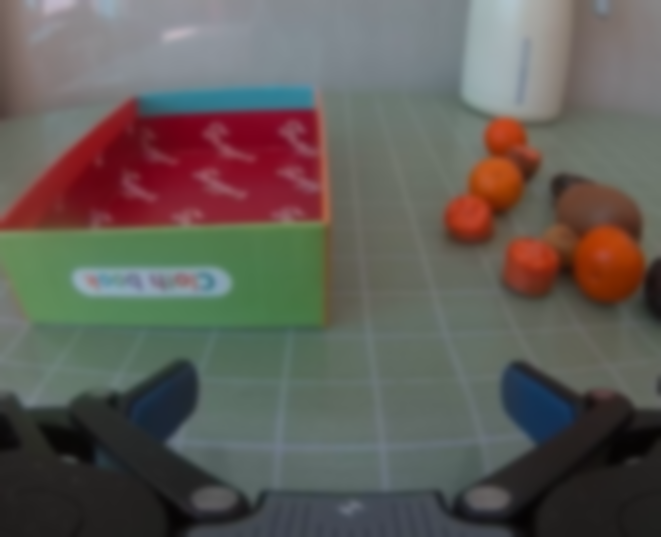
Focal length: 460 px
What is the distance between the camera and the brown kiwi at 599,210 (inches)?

9.4 in

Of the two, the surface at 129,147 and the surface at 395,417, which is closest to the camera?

the surface at 395,417

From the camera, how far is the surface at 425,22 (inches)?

21.0 in

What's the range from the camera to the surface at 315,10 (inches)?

20.9 in

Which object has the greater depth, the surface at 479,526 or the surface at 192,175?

the surface at 192,175

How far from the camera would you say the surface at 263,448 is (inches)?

6.3 in

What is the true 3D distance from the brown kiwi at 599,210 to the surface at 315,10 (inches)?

17.8 in

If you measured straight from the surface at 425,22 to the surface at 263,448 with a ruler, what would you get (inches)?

21.9 in

